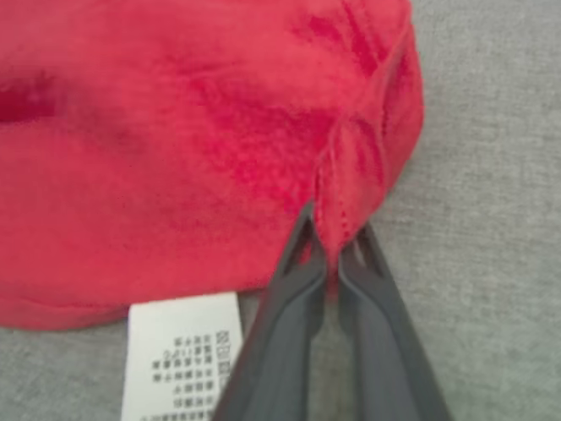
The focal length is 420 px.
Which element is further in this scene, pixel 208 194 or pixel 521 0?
pixel 521 0

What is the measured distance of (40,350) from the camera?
0.375ft

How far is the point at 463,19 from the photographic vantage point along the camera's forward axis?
0.153 metres

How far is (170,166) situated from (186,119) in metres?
0.014

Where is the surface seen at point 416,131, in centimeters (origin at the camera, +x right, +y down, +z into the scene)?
(3.8, -2.2, 11.0)

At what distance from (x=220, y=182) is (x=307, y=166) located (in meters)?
0.025

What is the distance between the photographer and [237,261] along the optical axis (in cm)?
10.9

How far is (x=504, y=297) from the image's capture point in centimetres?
9.0

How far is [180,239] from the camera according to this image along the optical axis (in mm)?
115

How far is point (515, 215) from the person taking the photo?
0.329ft

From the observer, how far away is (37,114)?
0.142m

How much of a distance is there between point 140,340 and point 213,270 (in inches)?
0.90

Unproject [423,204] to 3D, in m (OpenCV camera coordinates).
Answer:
(0.039, -0.002, 0.109)

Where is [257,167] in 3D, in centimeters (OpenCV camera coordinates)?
(-0.6, -1.2, 11.5)

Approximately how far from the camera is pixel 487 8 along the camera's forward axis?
154 mm

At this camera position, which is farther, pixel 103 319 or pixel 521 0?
pixel 521 0

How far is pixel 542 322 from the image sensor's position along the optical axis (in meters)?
0.085

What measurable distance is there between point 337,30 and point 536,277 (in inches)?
3.41

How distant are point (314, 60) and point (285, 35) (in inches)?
0.54

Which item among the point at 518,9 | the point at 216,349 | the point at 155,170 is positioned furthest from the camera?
the point at 518,9

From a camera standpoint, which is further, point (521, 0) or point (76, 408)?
point (521, 0)

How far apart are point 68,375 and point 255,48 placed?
9.8 centimetres

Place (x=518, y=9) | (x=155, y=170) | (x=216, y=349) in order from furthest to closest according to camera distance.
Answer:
(x=518, y=9) > (x=155, y=170) > (x=216, y=349)
